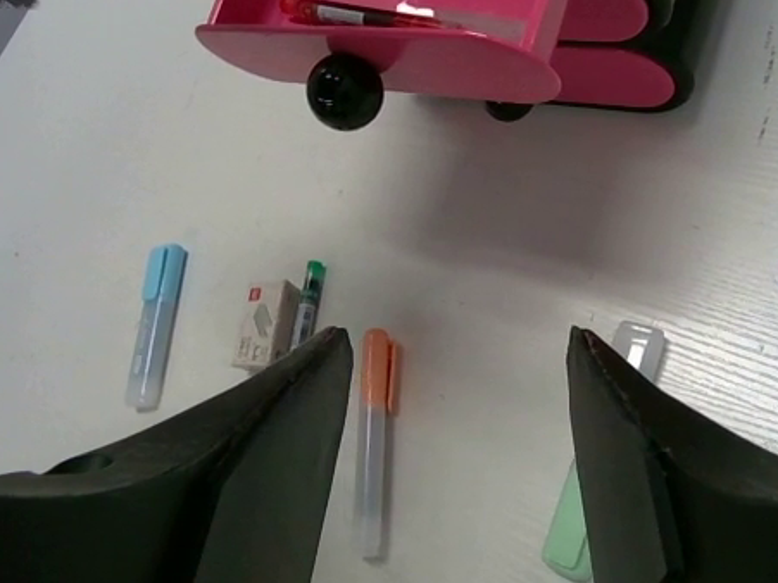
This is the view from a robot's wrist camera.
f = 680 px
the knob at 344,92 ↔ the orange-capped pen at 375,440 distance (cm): 18.7
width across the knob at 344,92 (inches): 1.3
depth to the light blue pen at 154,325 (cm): 46.5
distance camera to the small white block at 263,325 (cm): 41.8
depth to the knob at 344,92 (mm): 259
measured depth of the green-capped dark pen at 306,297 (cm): 42.2
